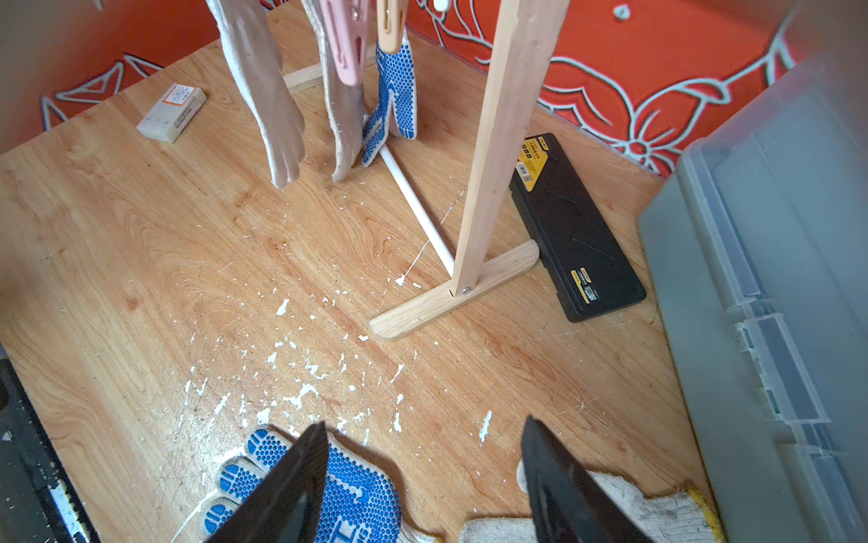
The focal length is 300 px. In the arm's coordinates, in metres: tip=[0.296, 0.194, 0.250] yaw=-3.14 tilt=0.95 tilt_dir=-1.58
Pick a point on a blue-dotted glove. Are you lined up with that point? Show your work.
Blue-dotted glove: at (347, 498)
Where the gripper would land if lowered vertically: (420, 436)
Error right in the image ≈ -0.065 m
Error up in the image ≈ -0.048 m
Image right, in the arm's axes = (cos(yaw), sin(yaw)) = (cos(-3.14), sin(-3.14)) = (-1.000, -0.002)
Image up, in the arm's axes = (-sin(yaw), cos(yaw)) = (0.002, -1.000)
Move = error right × image right + error up × image up = -0.065 × (-1.000, -0.002) + (-0.048) × (0.002, -1.000) = (0.065, 0.048) m
Target = tip + move = (0.296, 0.194) + (0.065, 0.048) = (0.361, 0.242) m
Distance to move = √(0.065² + 0.048²) = 0.081 m
Lined up (within 0.02 m)? 0.081 ≥ 0.02, so no
